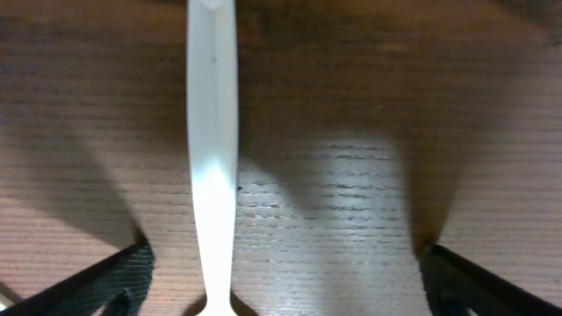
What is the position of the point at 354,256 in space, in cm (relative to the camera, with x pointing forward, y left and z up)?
(9.6, -2.4, -3.3)

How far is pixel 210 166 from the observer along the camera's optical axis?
0.07m

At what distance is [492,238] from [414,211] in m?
0.03

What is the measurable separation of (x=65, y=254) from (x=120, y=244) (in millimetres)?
21

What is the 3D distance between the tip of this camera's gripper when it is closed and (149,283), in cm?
4.8

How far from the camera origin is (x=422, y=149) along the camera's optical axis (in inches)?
2.89

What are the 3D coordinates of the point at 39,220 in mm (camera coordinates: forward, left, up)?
(86, 75, -19)

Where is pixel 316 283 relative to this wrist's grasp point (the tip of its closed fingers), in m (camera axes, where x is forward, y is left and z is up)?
(0.009, -0.013, -0.012)

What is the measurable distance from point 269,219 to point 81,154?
0.05 meters

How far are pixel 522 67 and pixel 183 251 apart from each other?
10.5 cm

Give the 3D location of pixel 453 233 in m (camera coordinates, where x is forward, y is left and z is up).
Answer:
(0.090, -0.055, -0.024)

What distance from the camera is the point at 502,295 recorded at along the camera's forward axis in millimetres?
62

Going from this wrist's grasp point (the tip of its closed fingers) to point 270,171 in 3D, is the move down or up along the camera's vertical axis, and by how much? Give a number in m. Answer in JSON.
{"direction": "up", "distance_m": 0.030}

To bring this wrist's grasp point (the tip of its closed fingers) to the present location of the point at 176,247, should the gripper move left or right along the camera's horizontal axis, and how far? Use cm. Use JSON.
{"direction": "left", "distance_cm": 3.4}

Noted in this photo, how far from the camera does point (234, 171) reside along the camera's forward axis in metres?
0.08

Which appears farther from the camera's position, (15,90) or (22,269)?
(22,269)

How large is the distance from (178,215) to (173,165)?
0.060ft

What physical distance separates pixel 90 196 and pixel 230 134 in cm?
4.7

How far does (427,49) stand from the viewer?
6.0 centimetres

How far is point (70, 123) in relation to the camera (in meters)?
0.07

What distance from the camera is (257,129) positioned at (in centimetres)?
7.0

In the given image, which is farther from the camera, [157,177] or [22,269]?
[22,269]

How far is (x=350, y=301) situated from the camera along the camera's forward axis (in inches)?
4.38

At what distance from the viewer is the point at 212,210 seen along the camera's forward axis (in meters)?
0.08

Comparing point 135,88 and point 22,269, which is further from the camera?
point 22,269
